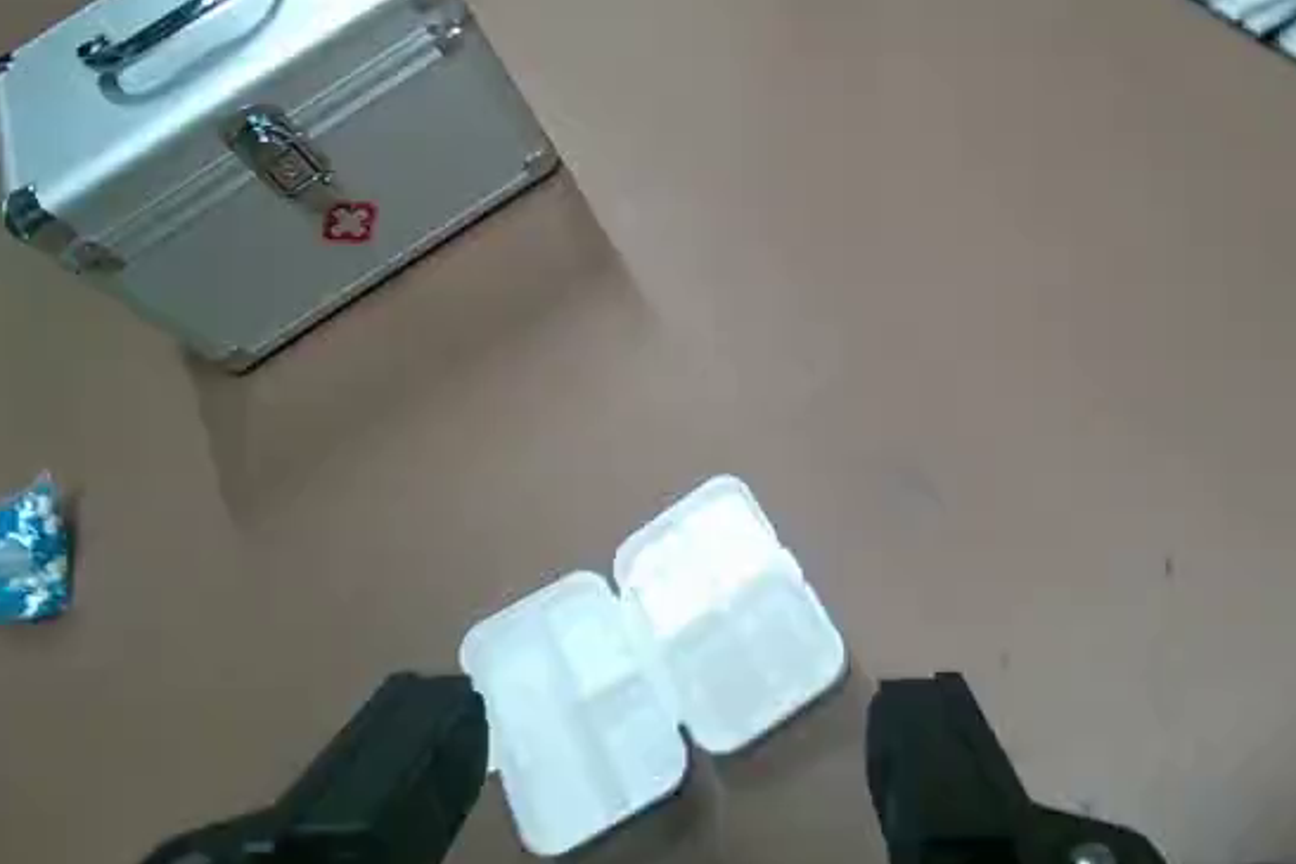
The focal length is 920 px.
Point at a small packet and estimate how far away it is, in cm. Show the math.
Position in the image: (17, 552)
Edges: (23, 491), (23, 621)
Apparent size = 621 - 491 = 130 px
Real size ~ 7.4 cm
Depth = focal length * real size / apparent size = 920 * 7.4 / 130 = 52.4 cm
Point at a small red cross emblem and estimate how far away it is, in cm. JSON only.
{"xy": [347, 223], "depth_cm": 52.5}
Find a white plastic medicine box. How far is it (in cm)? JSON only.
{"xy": [662, 659], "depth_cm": 40.2}
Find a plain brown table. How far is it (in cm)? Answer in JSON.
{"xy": [1088, 280], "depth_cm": 44.9}
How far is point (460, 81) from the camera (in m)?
0.50
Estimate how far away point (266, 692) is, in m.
0.46
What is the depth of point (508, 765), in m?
0.39
